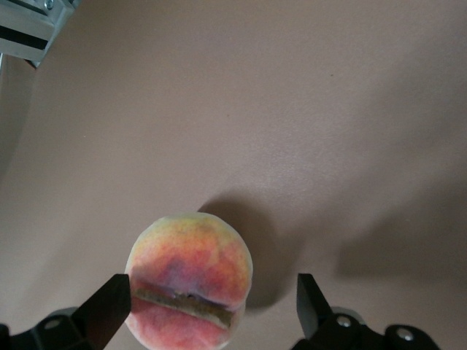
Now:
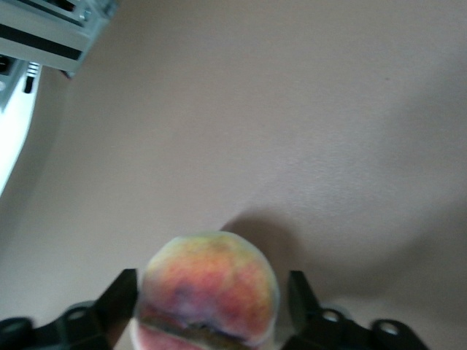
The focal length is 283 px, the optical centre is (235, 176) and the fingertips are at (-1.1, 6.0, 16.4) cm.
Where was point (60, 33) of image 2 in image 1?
[23, 22]
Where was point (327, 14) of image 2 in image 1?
[282, 15]
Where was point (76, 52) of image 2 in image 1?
[41, 42]
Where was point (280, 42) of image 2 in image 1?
[241, 39]
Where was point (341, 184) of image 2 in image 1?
[296, 166]
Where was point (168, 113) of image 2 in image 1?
[138, 103]
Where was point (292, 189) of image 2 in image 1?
[255, 172]
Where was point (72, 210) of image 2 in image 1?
[45, 199]
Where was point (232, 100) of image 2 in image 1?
[199, 92]
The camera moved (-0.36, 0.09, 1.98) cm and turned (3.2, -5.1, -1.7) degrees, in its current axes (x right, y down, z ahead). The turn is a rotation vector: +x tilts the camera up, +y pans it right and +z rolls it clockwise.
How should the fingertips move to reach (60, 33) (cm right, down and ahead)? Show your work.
Match in image 1: (23, 22)
Lens distortion: small
Corrected for the turn = (23, 22) rotated by (-3.2, 5.1, 1.7) degrees = (69, 45)
Disparity in y = 45 - 33 = 12 px
Pixels from centre = 45 - 176 = -131 px
Depth = (focal length · move down - pixels from centre · move ahead) / disparity = (283 · 0.09 - (-131) · 1.98) / 12 = (25.47 - (-259.38)) / 12 = 284.85 / 12 = 23.7 cm
Right of the camera ≈ -14.9 cm
Down from the camera ≈ -12.1 cm
Offset = (right, down, depth) - fingertips = (-14.9, -12.1, 23.7) - (-1.1, 6.0, 16.4) = (-13.8, -18.1, 7.3) cm
Is that point where the fingertips would close? no
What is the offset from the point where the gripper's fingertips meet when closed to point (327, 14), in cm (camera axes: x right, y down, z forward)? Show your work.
Match in image 1: (282, 15)
Lens distortion: small
Corrected for the turn = (282, 15) rotated by (-3.2, 5.1, 1.7) degrees = (311, 34)
Disparity in y = 34 - 14 = 20 px
Pixels from centre = 34 - 176 = -142 px
Depth = (focal length · move down - pixels from centre · move ahead) / disparity = (283 · 0.09 - (-142) · 1.98) / 20 = (25.47 - (-281.16)) / 20 = 306.63 / 20 = 15.3 cm
Right of the camera = (x - centre x) · depth / focal length = (327 - 235) · 15.3 / 283 = 5.0 cm
Down from the camera = (y - centre y) · depth / focal length = (14 - 176) · 15.3 / 283 = -8.8 cm
Offset = (right, down, depth) - fingertips = (5.0, -8.8, 15.3) - (-1.1, 6.0, 16.4) = (6.1, -14.8, -1.1) cm
Is that point where the fingertips would close? no
